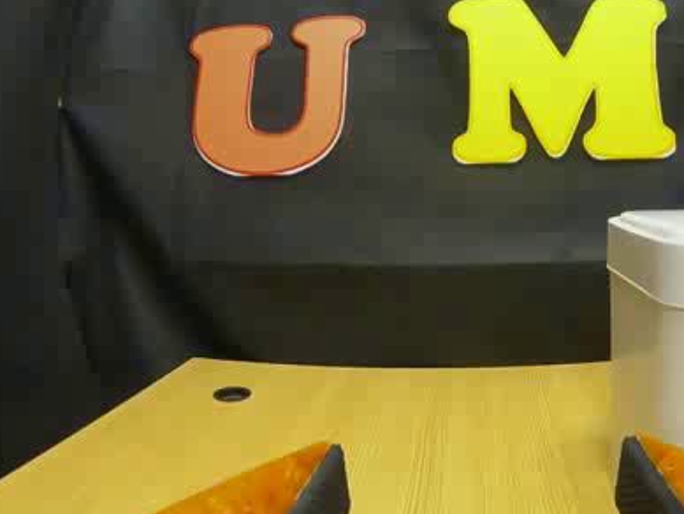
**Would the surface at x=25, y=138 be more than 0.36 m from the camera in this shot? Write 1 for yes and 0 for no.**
1

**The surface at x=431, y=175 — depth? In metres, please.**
The camera is 0.762 m from the surface at x=431, y=175.

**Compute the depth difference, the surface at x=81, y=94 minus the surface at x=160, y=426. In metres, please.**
I'd say 0.225 m.

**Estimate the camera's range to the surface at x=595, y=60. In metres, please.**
I'd estimate 0.700 m.

